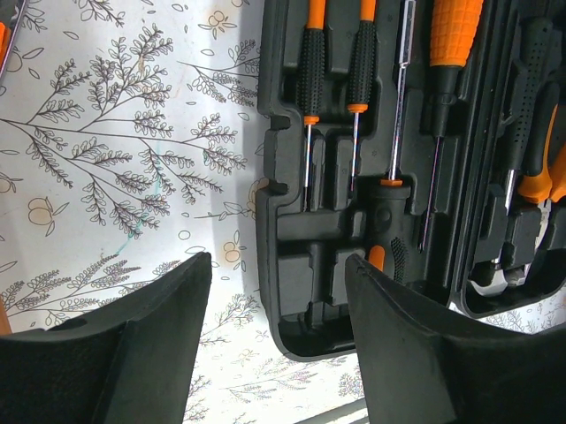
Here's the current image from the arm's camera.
1. For the thick orange handle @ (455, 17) to be kept by the crop, which half of the frame should be trimmed off, left or right?
left
2. Gripper's leading side when heading for the thick orange handle, camera view: left or right?
right
